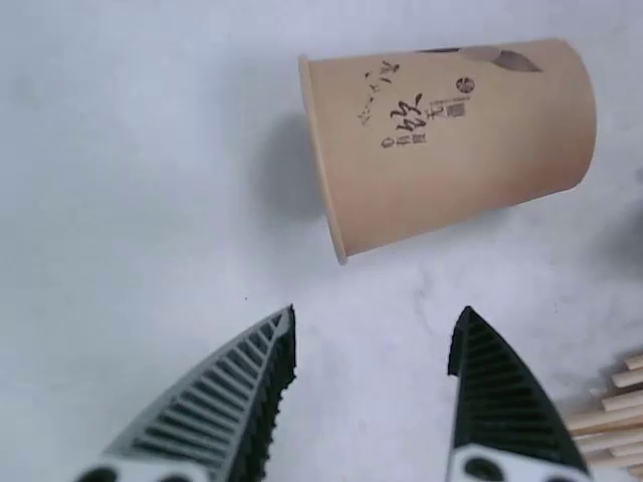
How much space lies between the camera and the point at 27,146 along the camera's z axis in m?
0.220

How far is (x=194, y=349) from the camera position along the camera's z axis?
22.9cm

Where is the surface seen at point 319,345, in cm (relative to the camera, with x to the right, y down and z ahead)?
(-0.1, 5.0, 21.9)

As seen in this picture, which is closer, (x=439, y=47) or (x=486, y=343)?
(x=486, y=343)

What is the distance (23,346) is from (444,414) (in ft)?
0.725

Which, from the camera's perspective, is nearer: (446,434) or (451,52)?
(451,52)

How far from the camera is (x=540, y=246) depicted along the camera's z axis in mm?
195

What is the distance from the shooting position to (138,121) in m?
0.210

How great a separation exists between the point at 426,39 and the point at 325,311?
126 mm

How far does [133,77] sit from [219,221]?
7.5 cm

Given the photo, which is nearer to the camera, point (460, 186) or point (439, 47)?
point (460, 186)

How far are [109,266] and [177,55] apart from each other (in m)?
0.106

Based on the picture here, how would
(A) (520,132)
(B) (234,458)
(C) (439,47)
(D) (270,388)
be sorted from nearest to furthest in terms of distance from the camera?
(B) (234,458) < (D) (270,388) < (A) (520,132) < (C) (439,47)

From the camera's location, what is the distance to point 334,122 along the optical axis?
13.2 centimetres

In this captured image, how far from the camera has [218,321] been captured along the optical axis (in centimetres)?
22.4

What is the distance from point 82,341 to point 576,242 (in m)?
0.242

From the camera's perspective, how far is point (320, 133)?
0.132 m

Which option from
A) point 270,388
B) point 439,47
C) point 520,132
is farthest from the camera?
point 439,47

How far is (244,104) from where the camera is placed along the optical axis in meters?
0.201

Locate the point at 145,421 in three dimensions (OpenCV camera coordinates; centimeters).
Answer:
(-3.4, 3.4, 8.8)

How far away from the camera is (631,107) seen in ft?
0.590

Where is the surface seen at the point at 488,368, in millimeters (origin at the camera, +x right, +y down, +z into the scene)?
(37, 28, 100)

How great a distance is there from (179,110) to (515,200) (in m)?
0.147
